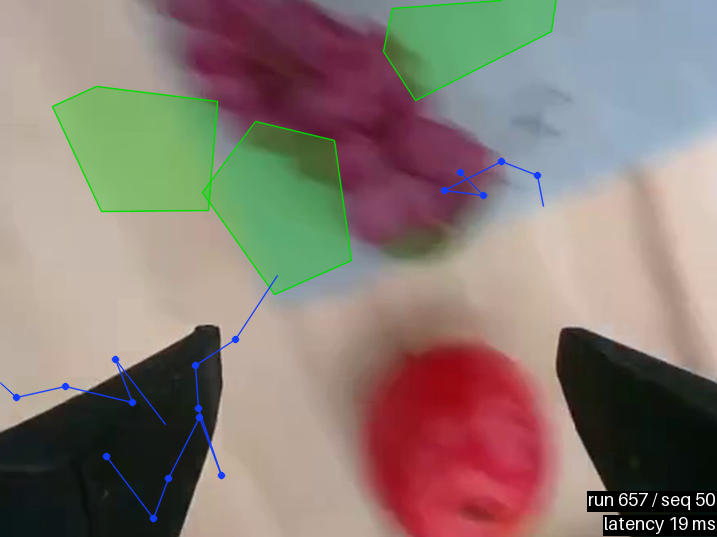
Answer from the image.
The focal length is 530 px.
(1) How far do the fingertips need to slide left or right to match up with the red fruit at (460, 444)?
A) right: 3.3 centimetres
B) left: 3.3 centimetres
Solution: A
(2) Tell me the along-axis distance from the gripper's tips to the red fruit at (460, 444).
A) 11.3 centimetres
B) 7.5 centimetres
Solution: B
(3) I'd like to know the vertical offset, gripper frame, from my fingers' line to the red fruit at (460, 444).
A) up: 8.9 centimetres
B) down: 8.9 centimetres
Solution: B
